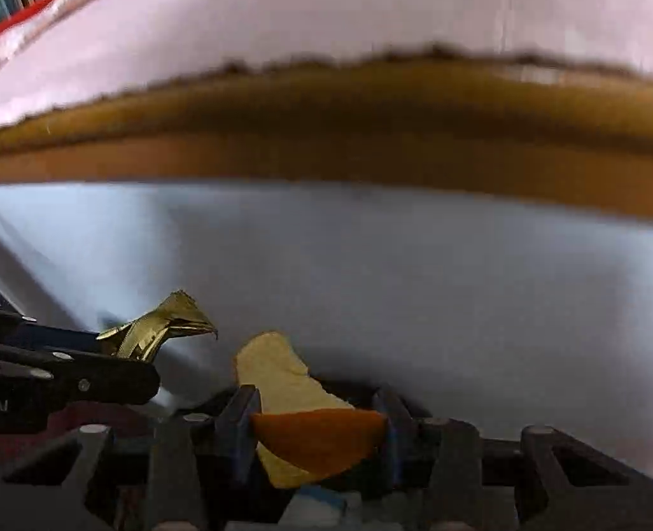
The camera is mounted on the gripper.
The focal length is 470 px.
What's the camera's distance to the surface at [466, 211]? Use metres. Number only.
0.228
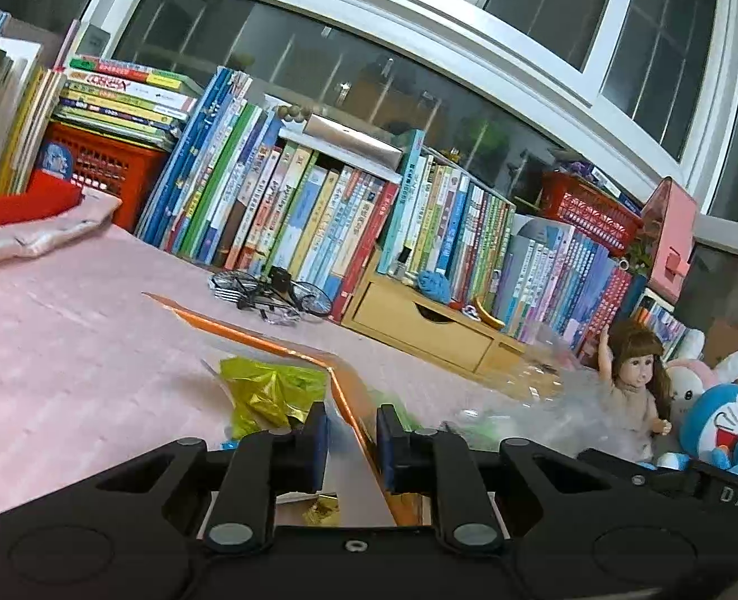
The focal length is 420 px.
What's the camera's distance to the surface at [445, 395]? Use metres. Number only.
0.554
